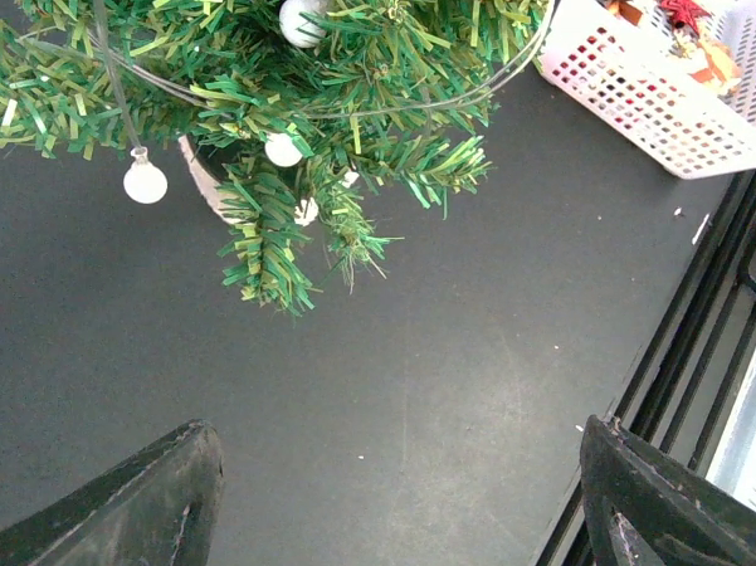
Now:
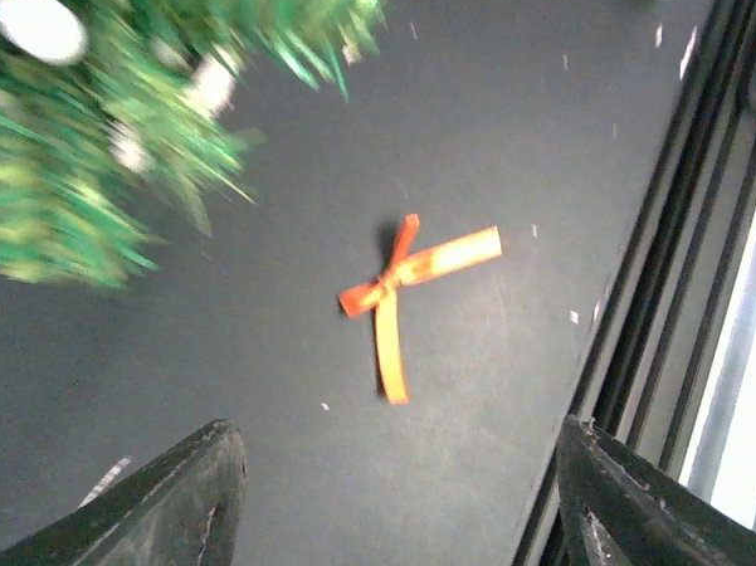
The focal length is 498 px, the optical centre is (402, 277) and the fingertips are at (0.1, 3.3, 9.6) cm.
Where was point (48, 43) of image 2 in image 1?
[285, 160]
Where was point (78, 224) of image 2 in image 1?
[280, 270]
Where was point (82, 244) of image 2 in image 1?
[281, 283]
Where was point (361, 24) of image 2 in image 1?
[468, 177]
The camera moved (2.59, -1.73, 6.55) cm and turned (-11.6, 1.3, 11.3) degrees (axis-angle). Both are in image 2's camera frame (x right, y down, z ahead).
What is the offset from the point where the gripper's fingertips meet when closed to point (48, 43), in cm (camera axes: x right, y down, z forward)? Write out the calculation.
Same point in image 1: (285, 160)
Lens distortion: small
With the camera's turn undone = (285, 160) rotated by (11.6, -1.3, -11.3) degrees = (232, 75)
Disparity in x = 232 - 48 = 184 px
Pixels from centre = 232 - 402 = -170 px
Depth = (focal length * move right - pixels from centre * move ahead) / disparity = (498 * 2.59 - (-170) * 6.55) / 184 = (1289.82 - (-1113.5)) / 184 = 2403.32 / 184 = 13.1 cm
Right of the camera ~ -9.5 cm
Down from the camera ~ -6.2 cm
Offset = (right, down, depth) - fingertips = (-9.5, -6.2, 13.1) - (0.1, 3.3, 9.6) = (-9.6, -9.5, 3.5) cm
Between the fingers? no
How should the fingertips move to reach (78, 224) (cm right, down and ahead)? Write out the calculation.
Same point in image 1: (280, 270)
Lens distortion: small
With the camera's turn undone = (280, 270) rotated by (11.6, -1.3, -11.3) degrees = (257, 194)
Disparity in x = 257 - 78 = 179 px
Pixels from centre = 257 - 402 = -145 px
Depth = (focal length * move right - pixels from centre * move ahead) / disparity = (498 * 2.59 - (-145) * 6.55) / 179 = (1289.82 - (-949.75)) / 179 = 2239.57 / 179 = 12.5 cm
Right of the camera = (x - centre x) * depth / focal length = (78 - 402) * 12.5 / 498 = -8.1 cm
Down from the camera = (y - centre y) * depth / focal length = (224 - 277) * 12.5 / 498 = -1.3 cm
Offset = (right, down, depth) - fingertips = (-8.1, -1.3, 12.5) - (0.1, 3.3, 9.6) = (-8.2, -4.6, 2.9) cm
Between the fingers? no
